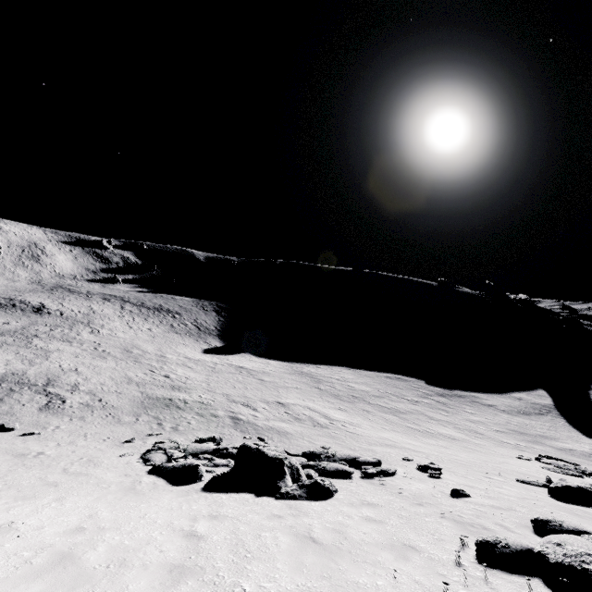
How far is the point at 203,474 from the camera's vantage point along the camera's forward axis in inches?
395

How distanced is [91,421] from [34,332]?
26523 millimetres

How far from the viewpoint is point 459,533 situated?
6.74 meters

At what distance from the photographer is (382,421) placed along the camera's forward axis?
25.8 m

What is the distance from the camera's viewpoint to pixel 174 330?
181 ft

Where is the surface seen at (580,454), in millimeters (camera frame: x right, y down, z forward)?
(23528, 13122, 24484)

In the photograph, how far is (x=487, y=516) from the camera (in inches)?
304

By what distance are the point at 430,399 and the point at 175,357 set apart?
33.0 m

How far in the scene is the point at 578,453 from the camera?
2469 centimetres

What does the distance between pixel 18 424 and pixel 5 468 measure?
726cm

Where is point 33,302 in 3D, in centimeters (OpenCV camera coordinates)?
(-4266, 113, 4816)

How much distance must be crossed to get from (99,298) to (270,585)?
69151mm

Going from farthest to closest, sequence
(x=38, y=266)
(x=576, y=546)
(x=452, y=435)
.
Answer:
1. (x=38, y=266)
2. (x=452, y=435)
3. (x=576, y=546)

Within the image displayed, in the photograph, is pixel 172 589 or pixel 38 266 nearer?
pixel 172 589

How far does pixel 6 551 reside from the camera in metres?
4.98

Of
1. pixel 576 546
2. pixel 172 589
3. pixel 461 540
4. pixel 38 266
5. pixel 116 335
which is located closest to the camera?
pixel 172 589

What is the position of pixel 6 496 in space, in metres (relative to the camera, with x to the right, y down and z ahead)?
(-7.58, 5.24, 7.74)

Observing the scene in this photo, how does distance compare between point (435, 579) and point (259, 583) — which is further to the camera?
point (435, 579)

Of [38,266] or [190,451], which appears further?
[38,266]

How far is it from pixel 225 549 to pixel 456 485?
8971mm

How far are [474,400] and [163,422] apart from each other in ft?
127

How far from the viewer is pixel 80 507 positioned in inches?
284

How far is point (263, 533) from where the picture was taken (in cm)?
620
